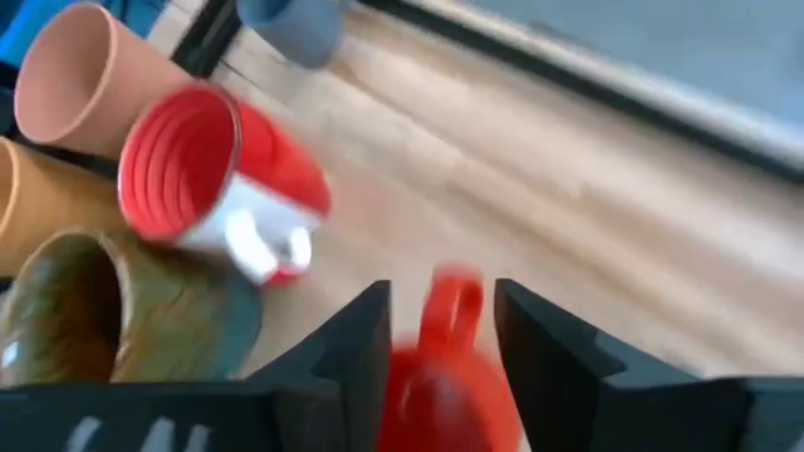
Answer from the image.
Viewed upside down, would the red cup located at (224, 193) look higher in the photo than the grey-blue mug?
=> yes
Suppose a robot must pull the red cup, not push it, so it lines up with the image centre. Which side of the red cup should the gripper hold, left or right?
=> right
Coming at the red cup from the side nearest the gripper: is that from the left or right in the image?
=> right
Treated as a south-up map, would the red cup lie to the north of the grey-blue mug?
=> yes
